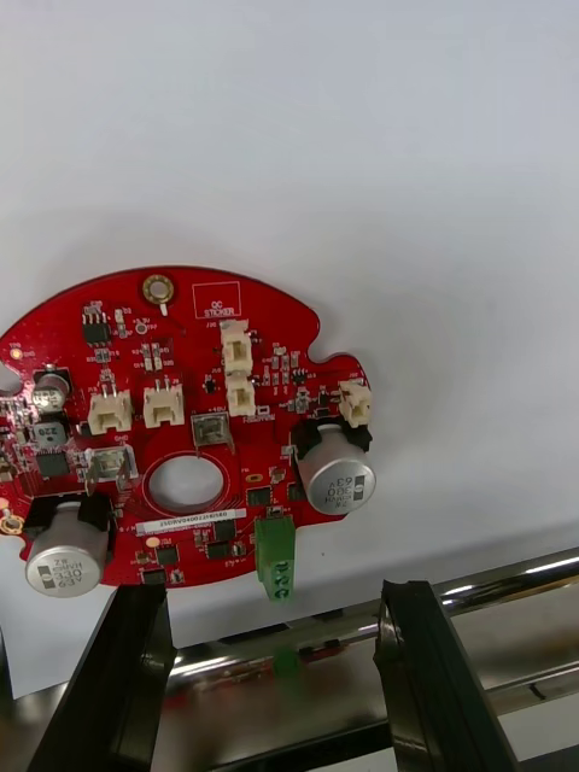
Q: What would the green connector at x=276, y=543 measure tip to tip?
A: 2.1 centimeters
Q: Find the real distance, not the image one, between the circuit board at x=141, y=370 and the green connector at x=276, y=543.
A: 5.6 centimeters
